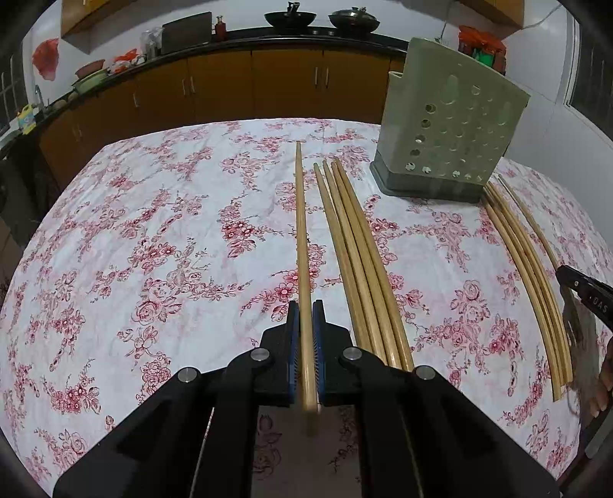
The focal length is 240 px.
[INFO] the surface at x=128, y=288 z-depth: 13 centimeters.
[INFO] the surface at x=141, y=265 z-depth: 15 centimeters.
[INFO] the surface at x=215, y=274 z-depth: 15 centimeters.
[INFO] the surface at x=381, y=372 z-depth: 7 centimeters.
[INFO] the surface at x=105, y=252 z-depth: 15 centimeters.
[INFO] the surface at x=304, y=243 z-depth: 16 centimeters.
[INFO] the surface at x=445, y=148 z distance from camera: 17 centimeters.
